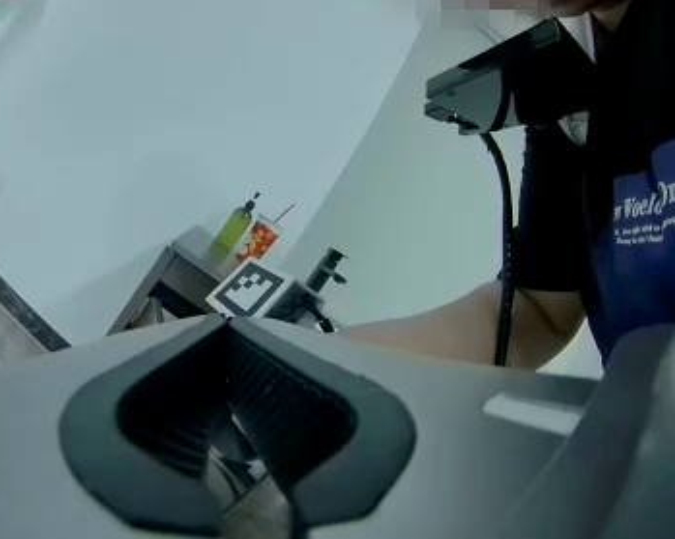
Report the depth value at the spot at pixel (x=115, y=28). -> 63.7cm
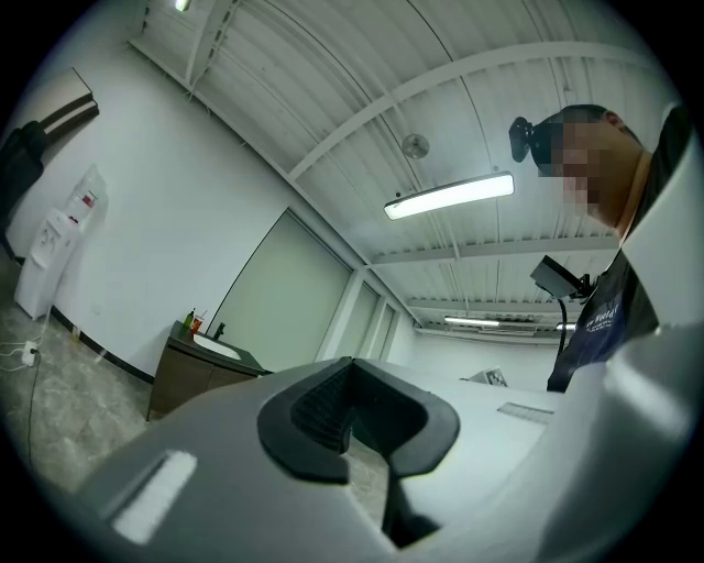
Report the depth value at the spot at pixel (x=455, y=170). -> 128.3cm
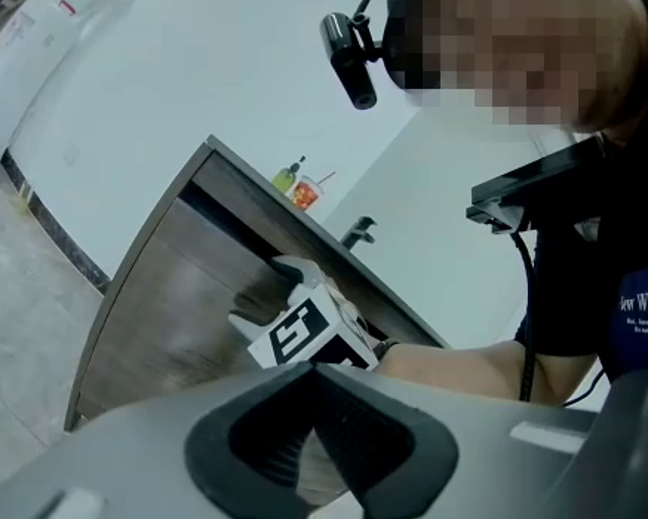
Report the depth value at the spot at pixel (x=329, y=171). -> 85.9cm
